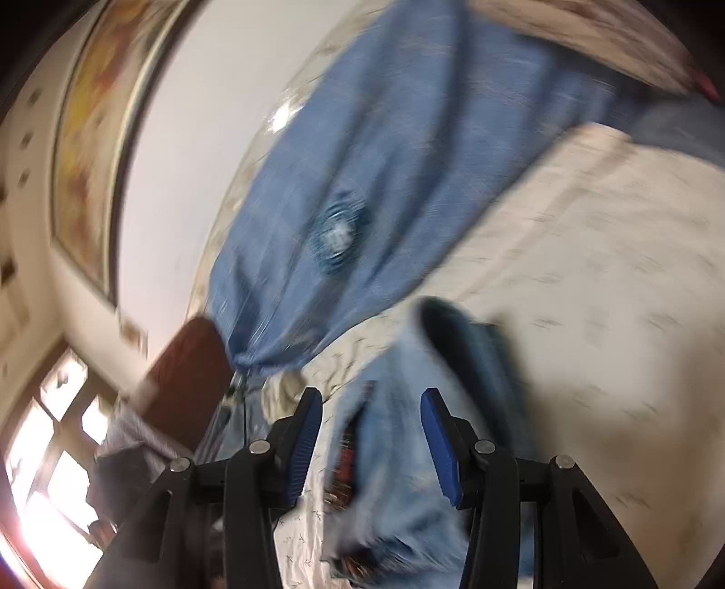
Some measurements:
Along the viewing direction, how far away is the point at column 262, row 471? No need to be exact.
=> About 7 cm
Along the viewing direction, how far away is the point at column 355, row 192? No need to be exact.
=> About 47 cm
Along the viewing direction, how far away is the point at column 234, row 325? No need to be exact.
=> About 70 cm
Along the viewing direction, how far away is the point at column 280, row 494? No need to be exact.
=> About 6 cm
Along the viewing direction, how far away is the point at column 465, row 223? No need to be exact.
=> About 37 cm
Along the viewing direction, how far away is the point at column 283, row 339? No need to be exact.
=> About 60 cm
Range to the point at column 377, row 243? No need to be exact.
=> About 48 cm
